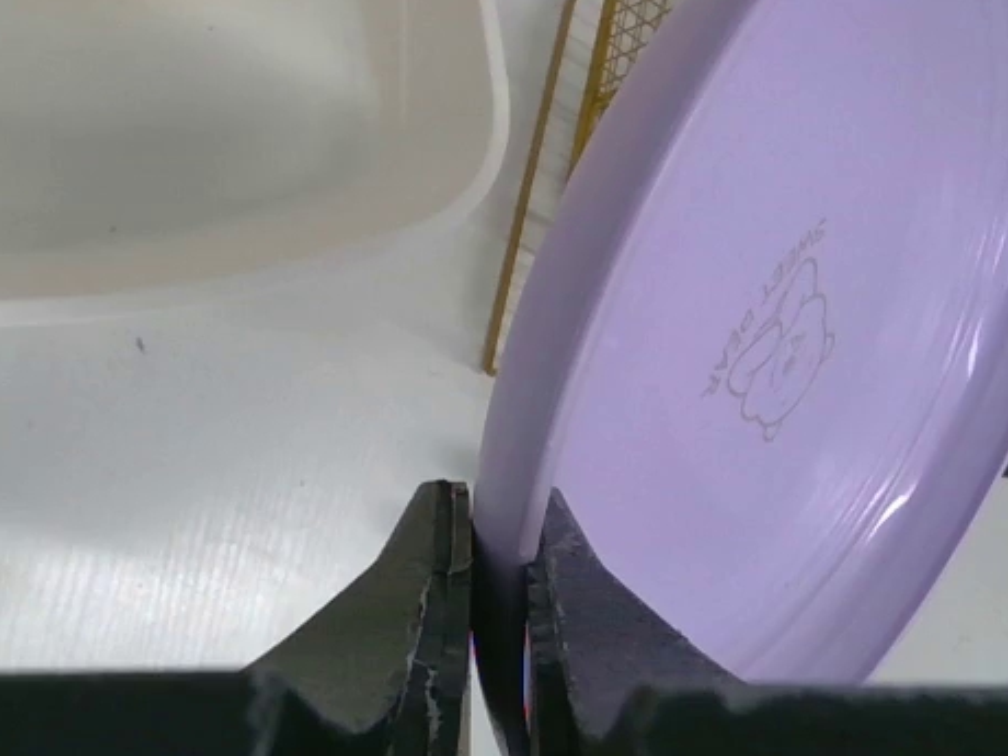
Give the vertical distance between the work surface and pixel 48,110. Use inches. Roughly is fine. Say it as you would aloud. Zero inches
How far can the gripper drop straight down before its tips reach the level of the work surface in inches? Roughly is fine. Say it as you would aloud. Eleven inches
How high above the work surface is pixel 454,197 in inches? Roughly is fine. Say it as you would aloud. Three inches
